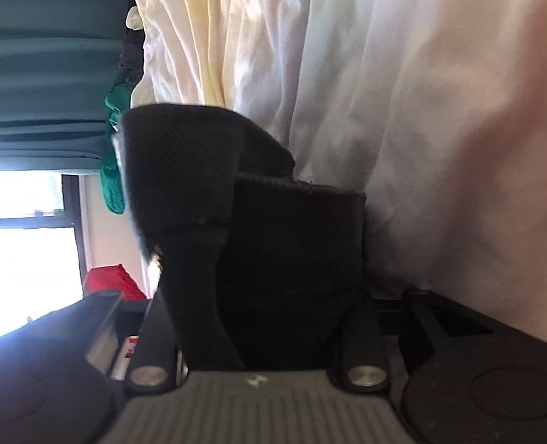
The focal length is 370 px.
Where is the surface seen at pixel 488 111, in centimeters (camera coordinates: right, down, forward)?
(5.6, -2.7, 8.2)

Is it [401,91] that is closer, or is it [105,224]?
[401,91]

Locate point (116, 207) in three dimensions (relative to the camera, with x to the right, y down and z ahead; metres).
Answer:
(-0.682, -0.054, 1.523)

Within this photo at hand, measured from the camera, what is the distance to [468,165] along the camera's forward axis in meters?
0.092

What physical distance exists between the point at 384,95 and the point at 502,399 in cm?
10.4

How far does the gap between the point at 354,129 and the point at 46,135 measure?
172.3 centimetres

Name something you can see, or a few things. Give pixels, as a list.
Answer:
- black shorts [253,245]

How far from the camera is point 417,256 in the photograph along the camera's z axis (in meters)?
0.112

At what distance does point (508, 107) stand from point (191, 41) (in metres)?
0.374

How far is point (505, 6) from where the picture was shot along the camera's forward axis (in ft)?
0.224

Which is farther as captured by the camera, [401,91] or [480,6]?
[401,91]

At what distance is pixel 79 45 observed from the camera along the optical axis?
55.14 inches

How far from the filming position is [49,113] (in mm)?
1435

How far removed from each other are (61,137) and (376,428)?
178.5 cm

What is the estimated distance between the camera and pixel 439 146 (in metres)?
0.099

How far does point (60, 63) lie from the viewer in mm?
1404

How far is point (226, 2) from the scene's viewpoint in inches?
11.06

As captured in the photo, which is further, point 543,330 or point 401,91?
point 401,91
